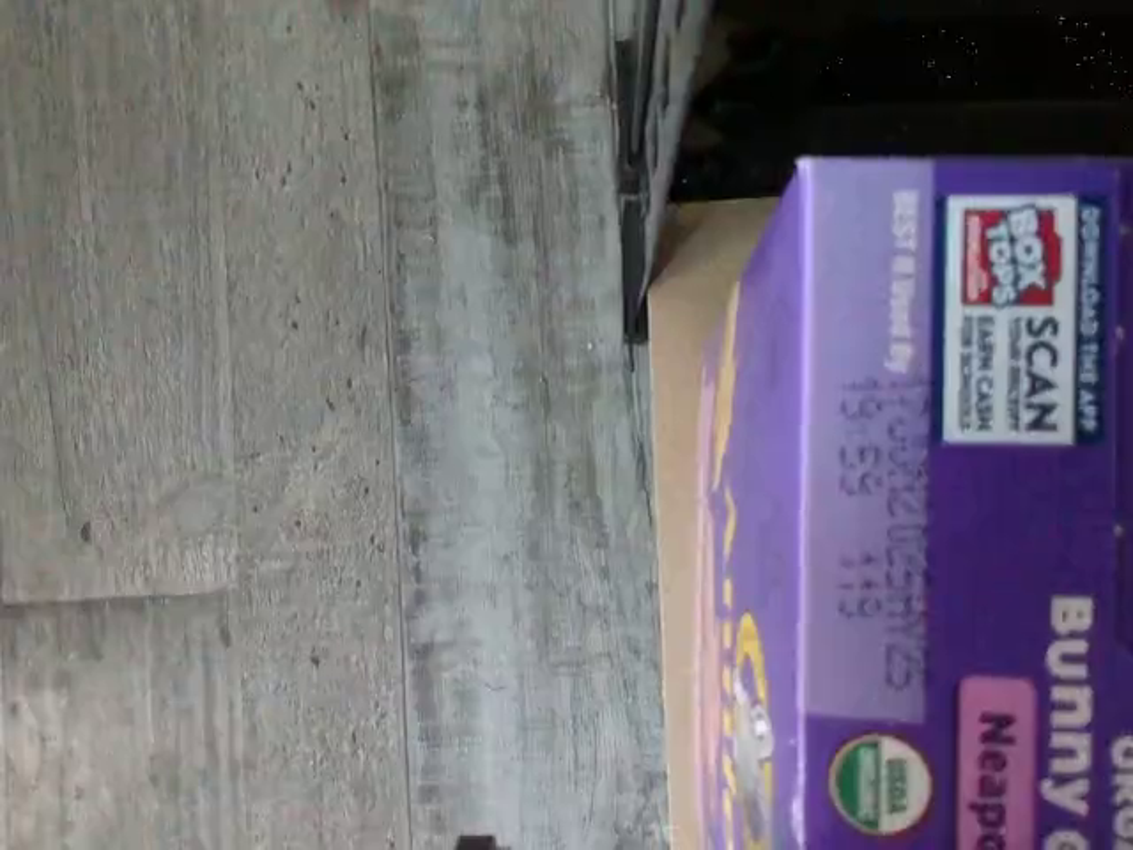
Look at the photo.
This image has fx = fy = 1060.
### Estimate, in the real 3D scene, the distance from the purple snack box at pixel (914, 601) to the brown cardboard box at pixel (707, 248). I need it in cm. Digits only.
21.5

